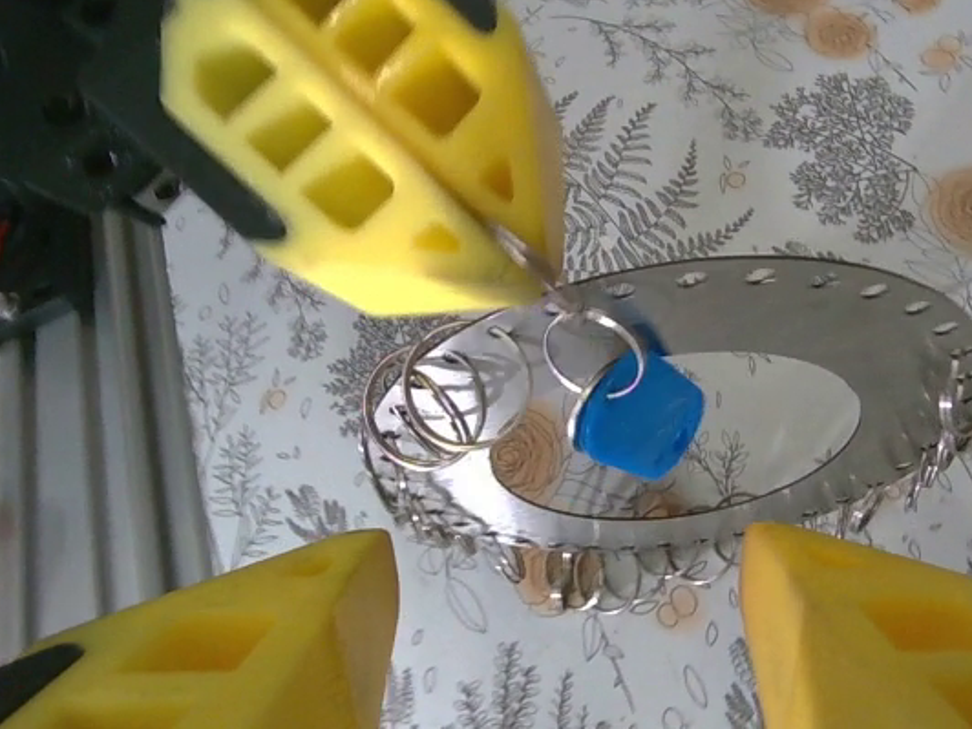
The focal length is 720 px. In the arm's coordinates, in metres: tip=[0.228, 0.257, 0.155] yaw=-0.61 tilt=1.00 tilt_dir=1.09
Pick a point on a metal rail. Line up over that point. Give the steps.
Metal rail: at (86, 517)
Going straight down, the gripper lands at: (660, 650)
Error right in the picture ≈ -0.220 m
Error up in the picture ≈ 0.053 m
Picture right, in the arm's axes = (cos(yaw), sin(yaw)) = (cos(-0.61), sin(-0.61)) = (0.820, -0.573)
Picture up, in the arm's axes = (-sin(yaw), cos(yaw)) = (0.573, 0.820)
Move = error right × picture right + error up × picture up = -0.220 × (0.820, -0.573) + 0.053 × (0.573, 0.820) = (-0.150, 0.170) m
New position = tip + move = (0.228, 0.257) + (-0.150, 0.170) = (0.078, 0.427) m
Distance to move = √((-0.150)² + 0.170²) = 0.227 m
Lined up before the move (within 0.02 m)? 0.227 ≥ 0.02, so no
